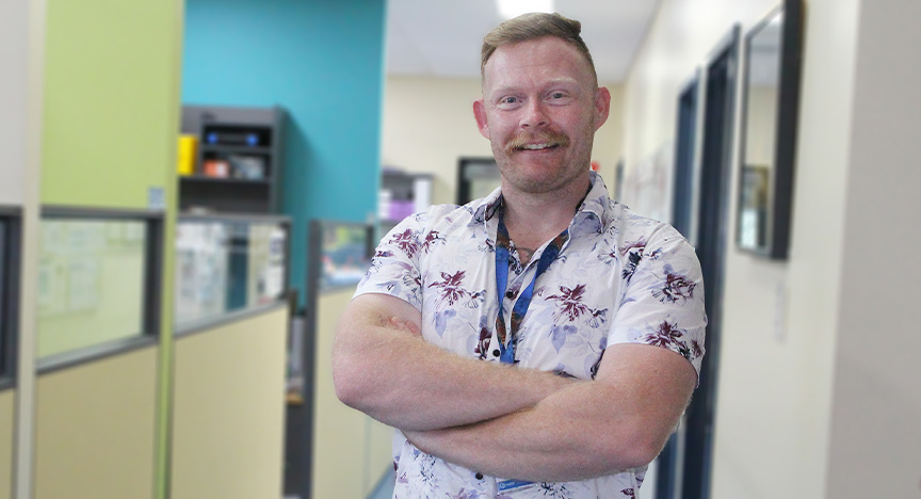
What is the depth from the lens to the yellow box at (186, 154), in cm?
618.0
